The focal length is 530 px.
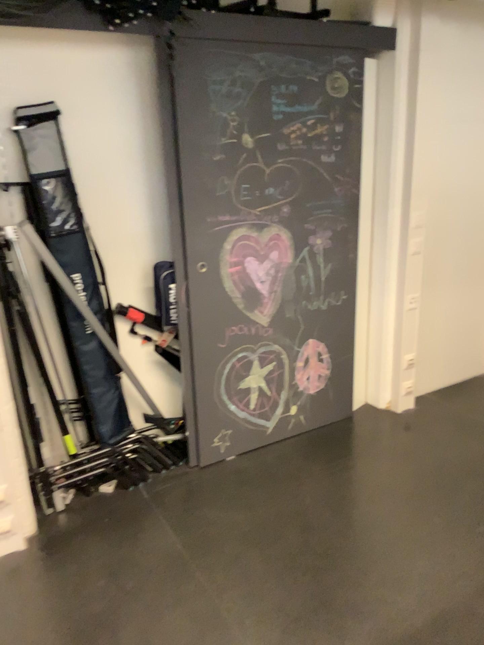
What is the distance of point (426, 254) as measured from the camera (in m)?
3.19

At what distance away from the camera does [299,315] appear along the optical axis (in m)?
2.85

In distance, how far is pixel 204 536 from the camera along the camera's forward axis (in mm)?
2260

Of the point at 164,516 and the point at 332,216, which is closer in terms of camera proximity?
the point at 164,516

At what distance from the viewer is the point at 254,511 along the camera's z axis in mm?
2404

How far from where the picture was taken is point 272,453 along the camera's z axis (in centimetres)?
287

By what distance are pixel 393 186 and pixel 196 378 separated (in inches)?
57.8

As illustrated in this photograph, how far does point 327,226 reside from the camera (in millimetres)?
2807

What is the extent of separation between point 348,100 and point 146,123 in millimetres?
1036

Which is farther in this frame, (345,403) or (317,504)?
(345,403)

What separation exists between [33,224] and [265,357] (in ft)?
4.25

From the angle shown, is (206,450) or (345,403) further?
(345,403)

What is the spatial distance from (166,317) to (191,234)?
17.4 inches

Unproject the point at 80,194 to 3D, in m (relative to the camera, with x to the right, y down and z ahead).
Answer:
(-0.73, -0.55, 2.41)

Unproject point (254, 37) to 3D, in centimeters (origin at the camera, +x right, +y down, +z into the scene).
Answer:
(6, -120, 231)

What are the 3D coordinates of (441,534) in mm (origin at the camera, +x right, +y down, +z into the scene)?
(832, 910, 2211)

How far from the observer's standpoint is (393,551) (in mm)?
2127

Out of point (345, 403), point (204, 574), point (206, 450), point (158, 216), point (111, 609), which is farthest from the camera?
point (345, 403)

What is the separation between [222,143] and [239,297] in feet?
2.39

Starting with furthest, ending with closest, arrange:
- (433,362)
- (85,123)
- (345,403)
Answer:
(433,362) → (345,403) → (85,123)

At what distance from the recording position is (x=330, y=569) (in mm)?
2053

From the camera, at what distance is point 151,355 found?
109 inches

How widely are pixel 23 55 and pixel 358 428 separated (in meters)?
2.50
